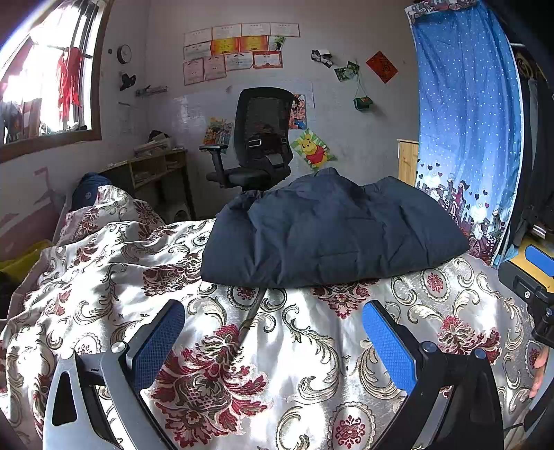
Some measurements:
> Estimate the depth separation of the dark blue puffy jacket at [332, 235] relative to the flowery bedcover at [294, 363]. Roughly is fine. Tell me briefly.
Just about 79 mm.
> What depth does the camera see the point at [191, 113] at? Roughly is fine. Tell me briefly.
Depth: 1661 mm.
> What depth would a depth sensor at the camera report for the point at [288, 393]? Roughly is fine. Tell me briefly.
214 mm.
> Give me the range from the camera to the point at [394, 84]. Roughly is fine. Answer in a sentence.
It's 1633 mm away.
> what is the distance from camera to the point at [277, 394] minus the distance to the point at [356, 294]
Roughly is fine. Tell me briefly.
Just about -146 mm.
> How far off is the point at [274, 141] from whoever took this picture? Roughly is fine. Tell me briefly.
Roughly 1189 mm.
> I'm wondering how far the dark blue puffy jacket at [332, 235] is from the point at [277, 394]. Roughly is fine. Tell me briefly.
approx 246 mm
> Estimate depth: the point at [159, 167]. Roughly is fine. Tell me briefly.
Roughly 1244 mm.
